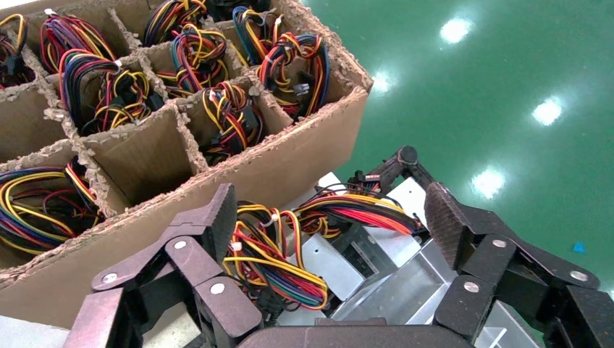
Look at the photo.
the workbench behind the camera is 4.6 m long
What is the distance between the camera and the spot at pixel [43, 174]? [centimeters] 27.9cm.
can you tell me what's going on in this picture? a gripper is positioned over a bundle of colorful wires and some metal parts, next to a divided cardboard box holding more wire bundles.
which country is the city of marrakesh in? morocco
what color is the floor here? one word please green
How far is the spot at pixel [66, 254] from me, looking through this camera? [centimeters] 23.5cm.
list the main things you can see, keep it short cable bundles, divided cardboard box, metal parts, gripper jaws
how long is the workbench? 4.6 m
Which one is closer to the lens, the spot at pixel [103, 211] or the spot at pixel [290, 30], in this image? The spot at pixel [103, 211].
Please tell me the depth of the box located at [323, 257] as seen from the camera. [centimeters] 32.3cm.
